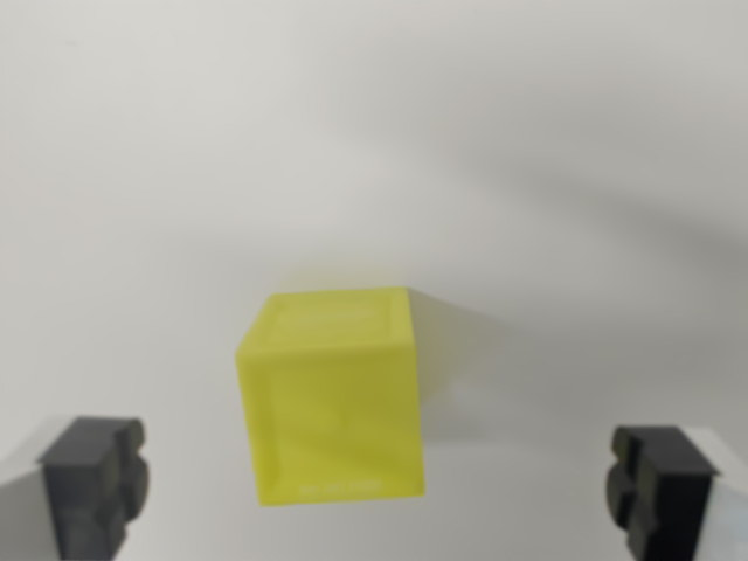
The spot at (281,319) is 26 mm above the work surface.
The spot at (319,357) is 51 mm above the work surface.
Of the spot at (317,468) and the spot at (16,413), the spot at (317,468) is higher.
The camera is 218 mm above the work surface.
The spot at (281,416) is 50 mm above the work surface.
